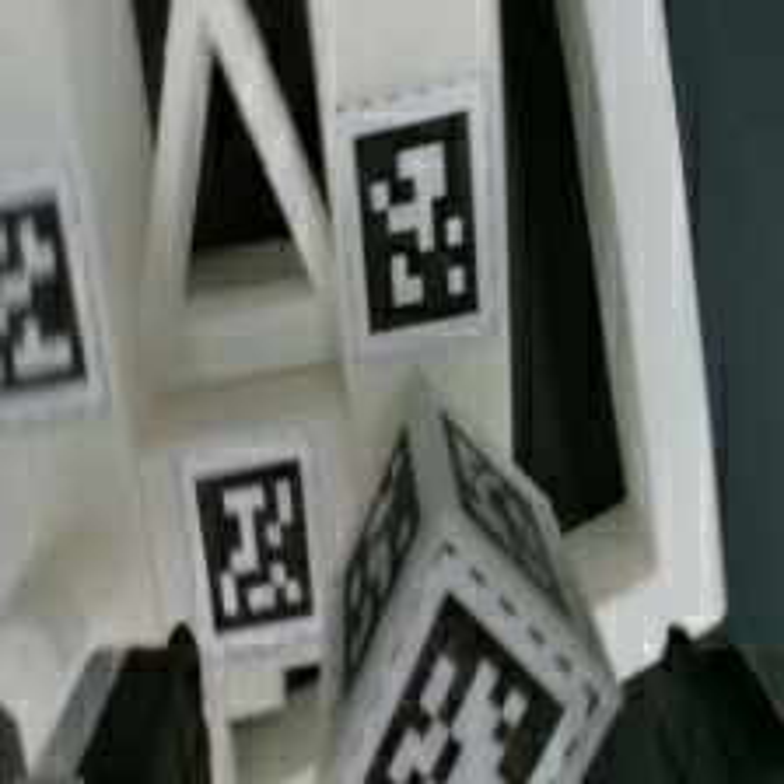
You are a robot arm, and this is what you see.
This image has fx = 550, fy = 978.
For the square tag @ (414, 166), is its width over 40 millimeters?
No
Could you estimate how far the square tag @ (414, 166) is from the camera? Report lengths in millimeters.
94 millimeters
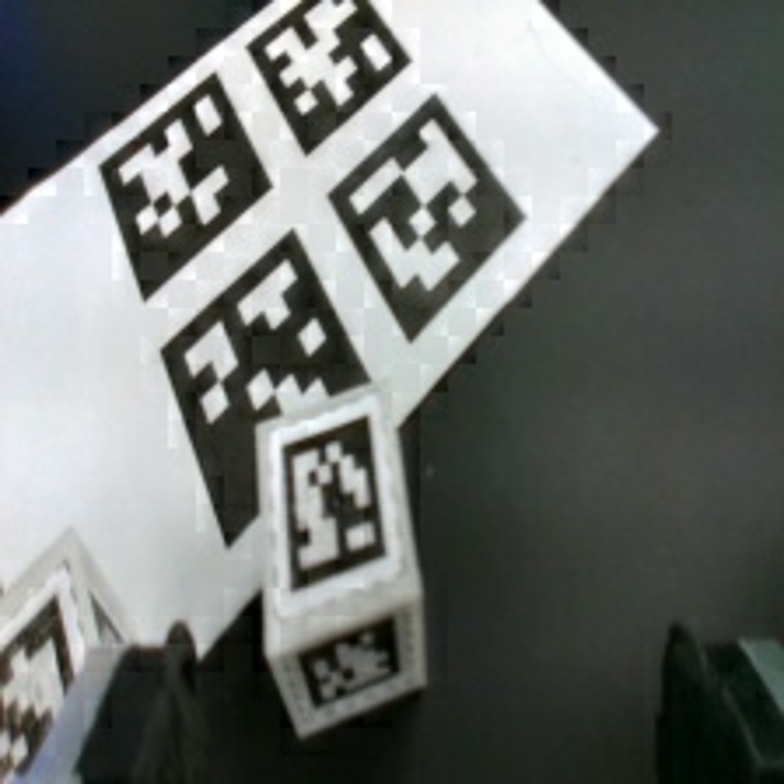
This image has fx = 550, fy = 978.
Could you estimate how far the square tag @ (173, 190) is from the camera? Report lengths in millimeters.
195 millimeters
